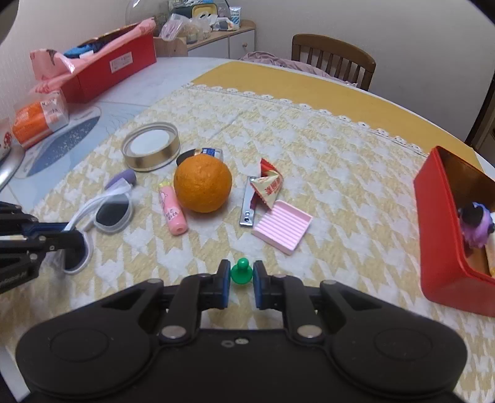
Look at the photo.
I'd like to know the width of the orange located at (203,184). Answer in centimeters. 5.1 cm
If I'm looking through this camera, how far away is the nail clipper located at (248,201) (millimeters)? 227 mm
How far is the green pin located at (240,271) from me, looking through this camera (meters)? 0.145 m
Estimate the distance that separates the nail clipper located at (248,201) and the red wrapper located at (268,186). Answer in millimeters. 26 mm
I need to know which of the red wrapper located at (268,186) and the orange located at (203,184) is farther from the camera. the red wrapper
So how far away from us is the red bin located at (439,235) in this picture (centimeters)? 16.2 cm
